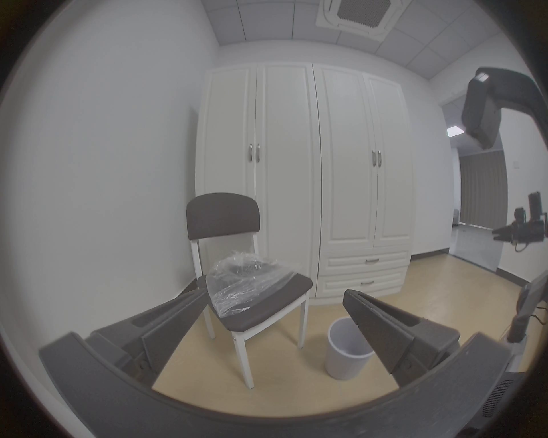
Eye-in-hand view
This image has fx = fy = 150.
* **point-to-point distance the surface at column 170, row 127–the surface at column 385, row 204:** 62 in
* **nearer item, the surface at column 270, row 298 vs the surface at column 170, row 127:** the surface at column 270, row 298
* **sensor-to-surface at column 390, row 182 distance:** 33 in
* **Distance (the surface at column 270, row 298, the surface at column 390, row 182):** 40 in
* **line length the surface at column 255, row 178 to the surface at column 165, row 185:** 24 in
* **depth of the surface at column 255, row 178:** 34 in
